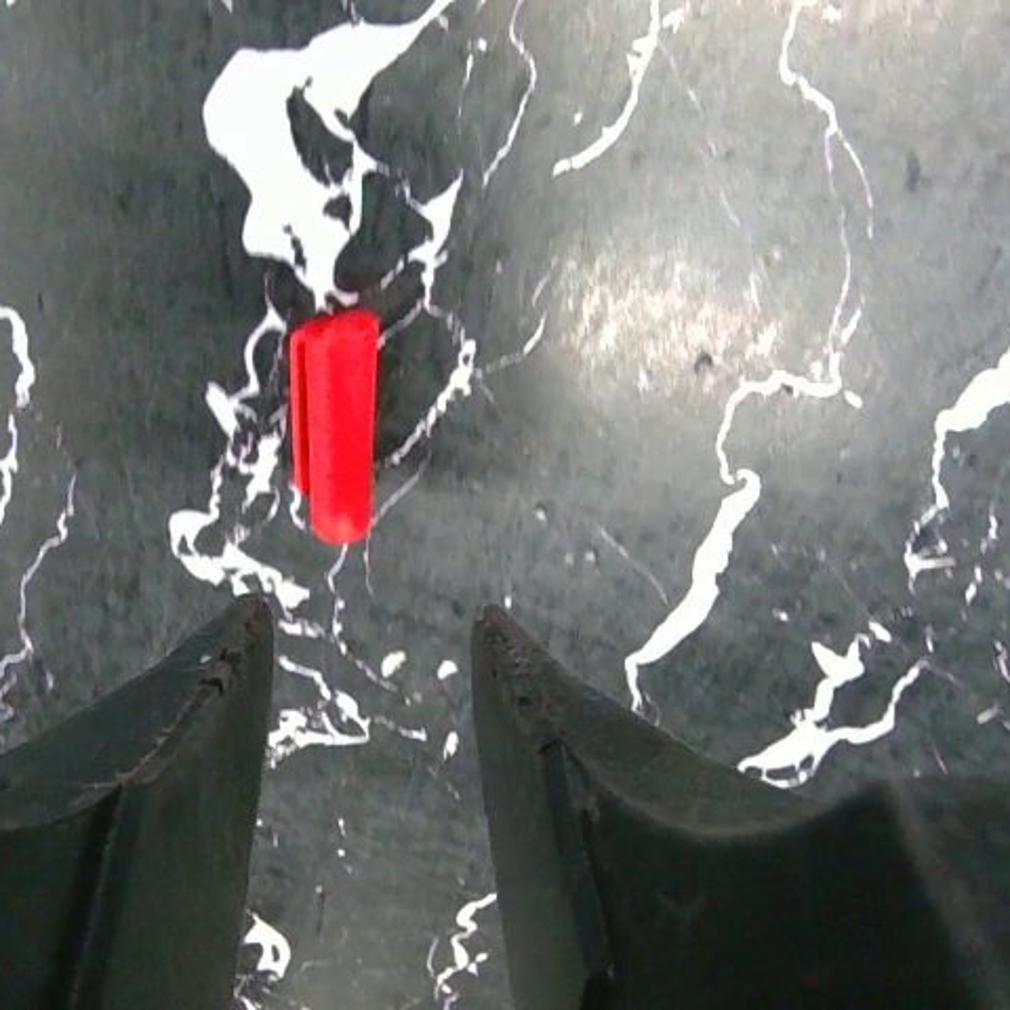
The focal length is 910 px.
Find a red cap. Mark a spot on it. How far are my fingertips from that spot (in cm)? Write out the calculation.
Where the fingertips would meet: at (366, 622), depth ≈ 14.9 cm
Red cap: at (339, 337), depth ≈ 14.2 cm
Forward = object depth − fingertip depth = 14.2 − 14.9 = -0.7 cm
Right of the fingertips ≈ -0.4 cm
Down from the fingertips ≈ -4.5 cm
Distance = √(forward² + right² + down²) = √((-0.7)² + (-0.4)² + (-4.5)²) = 4.6 cm
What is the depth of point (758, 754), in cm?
20.6
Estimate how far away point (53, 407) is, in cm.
16.3
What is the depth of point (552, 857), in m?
0.07
